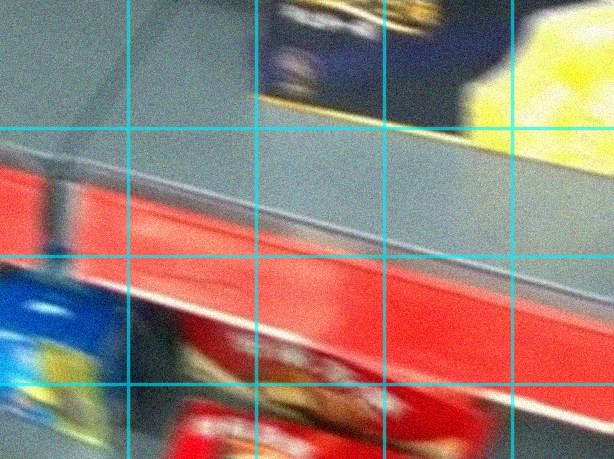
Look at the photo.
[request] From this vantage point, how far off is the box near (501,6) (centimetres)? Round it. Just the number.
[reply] 34
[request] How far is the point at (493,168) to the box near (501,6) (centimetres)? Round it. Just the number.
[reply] 7
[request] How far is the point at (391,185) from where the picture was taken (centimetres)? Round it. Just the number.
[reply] 36
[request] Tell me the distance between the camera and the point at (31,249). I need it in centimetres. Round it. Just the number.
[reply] 36
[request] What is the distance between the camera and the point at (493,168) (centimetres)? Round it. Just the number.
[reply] 37
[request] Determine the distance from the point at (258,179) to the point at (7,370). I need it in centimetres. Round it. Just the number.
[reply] 41
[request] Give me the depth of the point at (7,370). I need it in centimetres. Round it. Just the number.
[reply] 68
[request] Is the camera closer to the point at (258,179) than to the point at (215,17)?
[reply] Yep.
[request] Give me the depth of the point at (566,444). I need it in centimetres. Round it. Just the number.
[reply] 77
